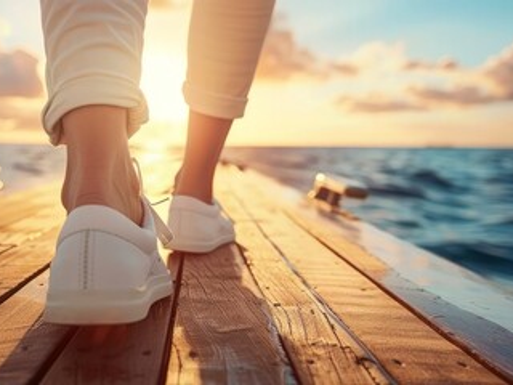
depth reading for the white sneaker at column 106, row 268 = 51.7cm
the white sneaker at column 106, row 268 physical width = 9.4cm
straight-line distance the white sneaker at column 106, row 268 to the sneaker sole at column 106, row 303 = 2.8cm
